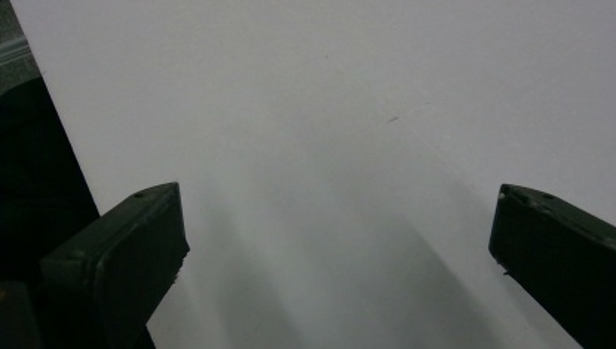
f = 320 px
Query: Which is the closer of the two, the point at (530, 266) or the point at (61, 113)?
Result: The point at (530, 266), it seems.
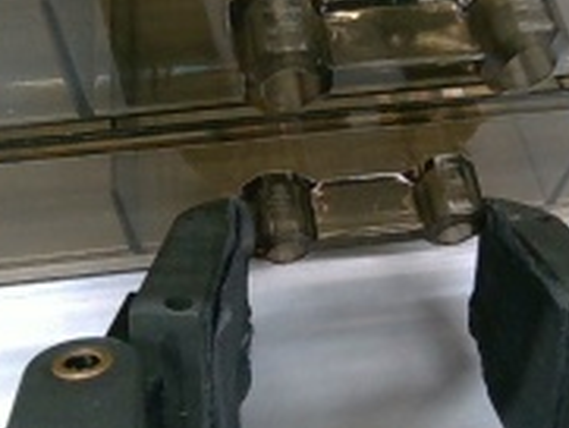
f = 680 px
Query: Which is the closer of the two, the point at (331, 190) or the point at (561, 341)?
Result: The point at (561, 341), it seems.
